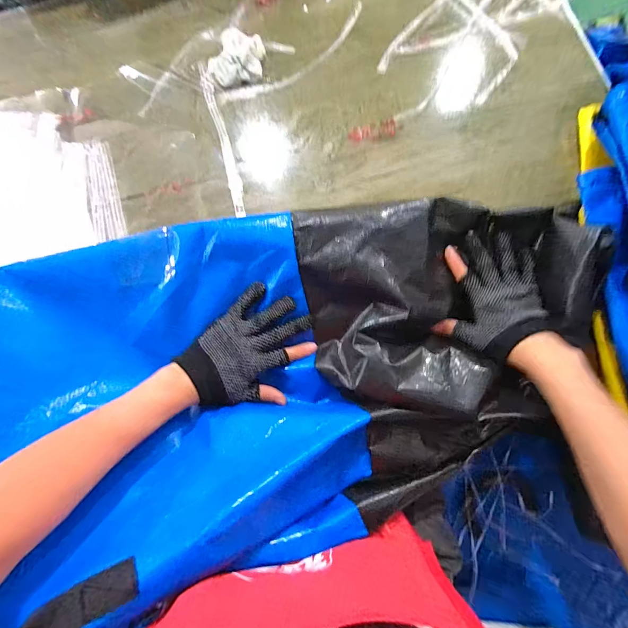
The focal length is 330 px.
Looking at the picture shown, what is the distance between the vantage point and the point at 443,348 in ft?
1.306

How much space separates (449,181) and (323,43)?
0.920 ft

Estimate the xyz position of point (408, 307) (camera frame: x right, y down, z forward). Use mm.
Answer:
(108, -7, 381)

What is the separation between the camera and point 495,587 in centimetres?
75.7

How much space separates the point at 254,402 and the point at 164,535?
6.24 inches

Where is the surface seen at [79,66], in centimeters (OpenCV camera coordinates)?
(-36.6, -38.7, 52.0)

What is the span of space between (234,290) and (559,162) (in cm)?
46.0

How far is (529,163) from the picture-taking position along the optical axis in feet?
1.466

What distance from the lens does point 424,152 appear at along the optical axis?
456 mm

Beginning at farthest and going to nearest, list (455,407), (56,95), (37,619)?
(56,95)
(455,407)
(37,619)

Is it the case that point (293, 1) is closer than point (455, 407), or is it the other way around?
point (455, 407)

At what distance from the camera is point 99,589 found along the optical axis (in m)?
0.268

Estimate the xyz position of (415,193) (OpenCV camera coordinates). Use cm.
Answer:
(13.5, -16.0, 44.2)

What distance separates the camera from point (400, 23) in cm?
51.8

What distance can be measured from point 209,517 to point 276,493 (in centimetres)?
6.3

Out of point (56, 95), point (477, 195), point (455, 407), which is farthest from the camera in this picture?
point (56, 95)

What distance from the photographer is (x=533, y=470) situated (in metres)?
0.794

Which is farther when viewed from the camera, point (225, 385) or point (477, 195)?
point (477, 195)

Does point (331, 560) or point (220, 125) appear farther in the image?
point (220, 125)

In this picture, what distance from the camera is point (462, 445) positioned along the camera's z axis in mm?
396

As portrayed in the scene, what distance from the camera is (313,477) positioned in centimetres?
34.5

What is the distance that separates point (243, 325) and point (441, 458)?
282 millimetres

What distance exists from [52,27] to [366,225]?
61.1 centimetres
